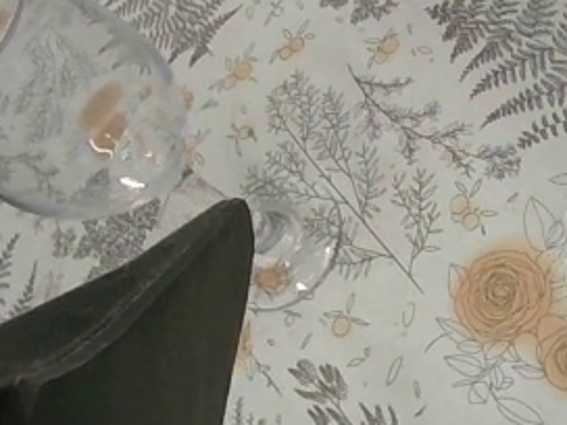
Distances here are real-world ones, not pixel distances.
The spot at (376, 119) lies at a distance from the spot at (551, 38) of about 9.7 cm.
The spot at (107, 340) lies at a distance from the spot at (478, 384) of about 27.1 cm.
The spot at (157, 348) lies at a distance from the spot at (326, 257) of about 29.7 cm.
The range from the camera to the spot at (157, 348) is 10.3 cm.
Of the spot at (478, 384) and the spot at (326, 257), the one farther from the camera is the spot at (326, 257).
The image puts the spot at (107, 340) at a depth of 9.0 cm.
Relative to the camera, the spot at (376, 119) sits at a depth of 41.4 cm.
